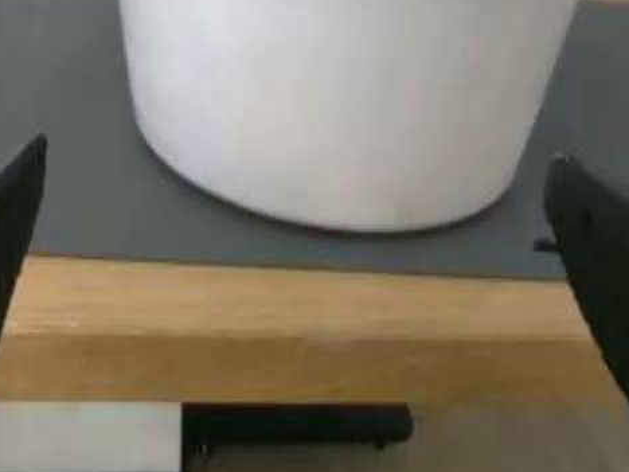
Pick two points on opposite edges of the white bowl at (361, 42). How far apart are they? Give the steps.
Actual size ≈ 17.6 cm
Edges: (121, 17), (554, 63)
Size in the image = √((554 - 121)² + (63 - 17)²) = 435 px
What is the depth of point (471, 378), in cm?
24.2
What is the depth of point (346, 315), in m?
0.24
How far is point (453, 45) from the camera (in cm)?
23.3
